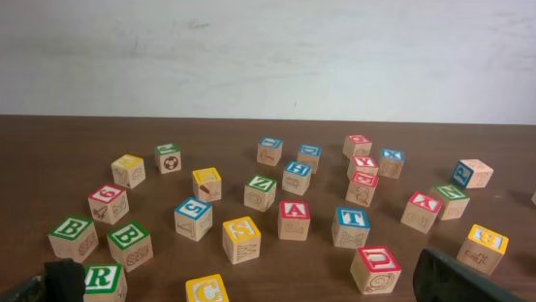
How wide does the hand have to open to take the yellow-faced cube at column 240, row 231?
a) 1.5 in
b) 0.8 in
a) 1.5 in
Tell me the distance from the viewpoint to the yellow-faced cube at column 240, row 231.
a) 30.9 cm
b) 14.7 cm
a) 30.9 cm
